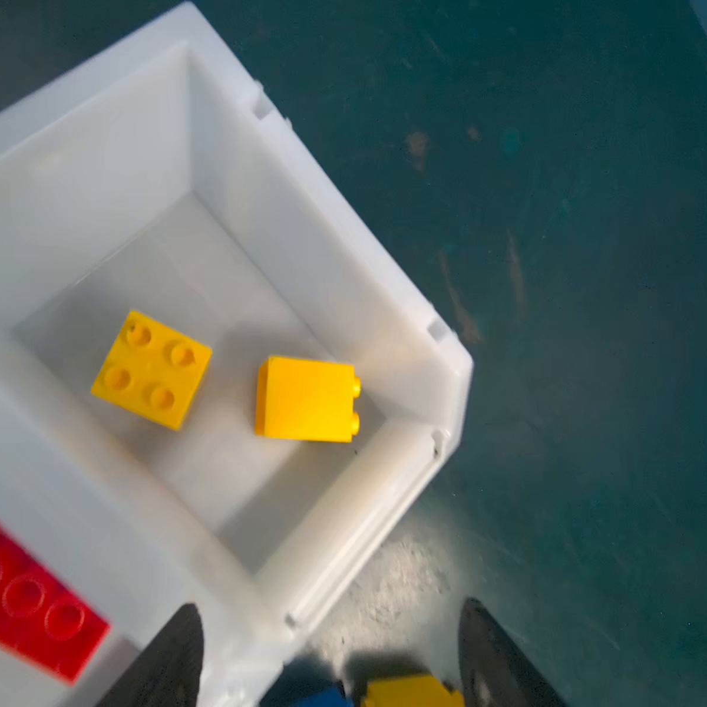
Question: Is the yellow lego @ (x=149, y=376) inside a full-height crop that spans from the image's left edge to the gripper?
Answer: yes

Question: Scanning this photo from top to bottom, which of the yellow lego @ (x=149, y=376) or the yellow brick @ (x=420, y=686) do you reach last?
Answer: the yellow brick

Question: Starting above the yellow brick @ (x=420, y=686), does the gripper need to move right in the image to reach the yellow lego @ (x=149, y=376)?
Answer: no

